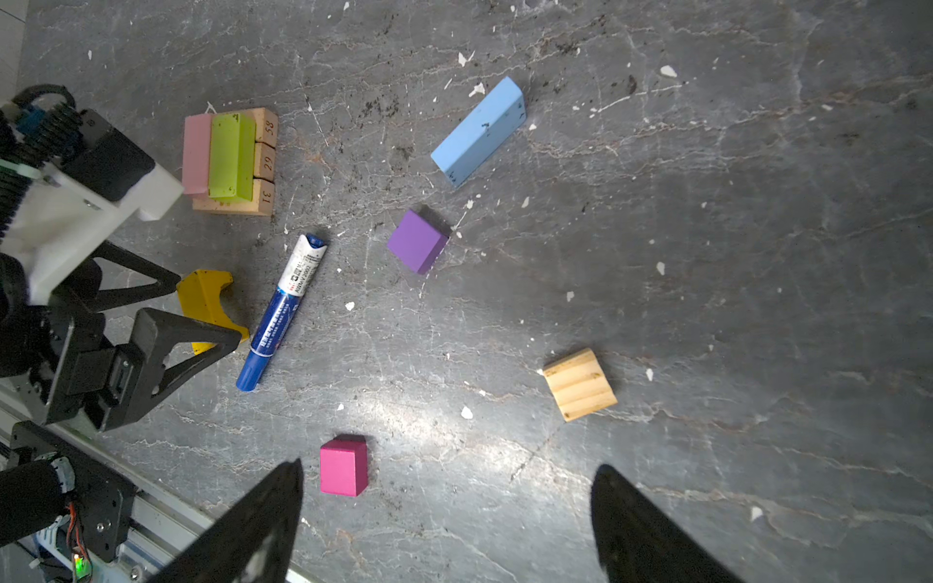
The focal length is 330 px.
Query: Relative to my gripper, is the blue-and-white marker pen on the left or the right?
Result: Left
Query: left shift needed to align gripper with the tan cube located at [581, 384]? Return a boolean.
Result: False
Query: Along the line the hand is pointing, how far ahead of the fingertips does the light-blue bar lie (centimetres)?
Result: 14.8 cm
Query: What's the left-right separation from the fingertips to the tower (centimetres)?
Result: 16.3 cm to the left
Query: Give me the depth of the magenta cube located at [343, 465]. [centimetres]
Result: 22.7 cm
Query: Before grasping the purple cube located at [418, 241], what lateral and vertical alignment move is needed (centimetres)?
Result: 1.7 cm to the left and 1.9 cm up
Query: Estimate the sideways and vertical offset of the light-blue bar from the gripper's line of sight. [centimetres]
Result: 2.2 cm to the right and 8.1 cm up
Query: what's the side-to-side gap from the fingers to the magenta cube located at [343, 465]
[centimetres]
Result: 7.1 cm to the left
